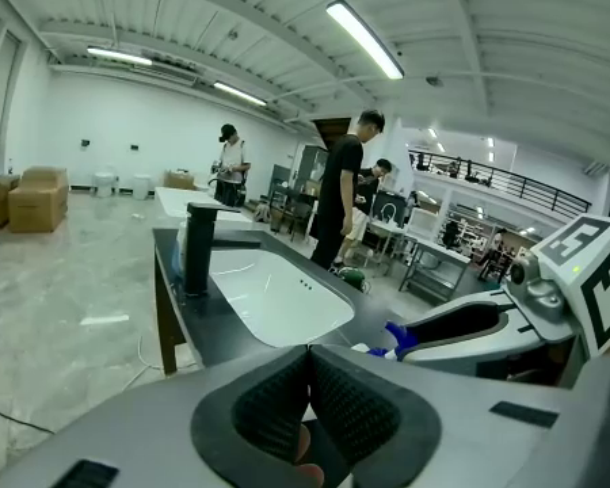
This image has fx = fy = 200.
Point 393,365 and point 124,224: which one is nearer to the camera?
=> point 393,365
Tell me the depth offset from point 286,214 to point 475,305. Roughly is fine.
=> -4.0 m
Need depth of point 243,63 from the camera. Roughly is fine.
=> 3.0 m
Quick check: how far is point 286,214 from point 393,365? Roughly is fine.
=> 4.1 m
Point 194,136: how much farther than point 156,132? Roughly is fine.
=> 0.6 m
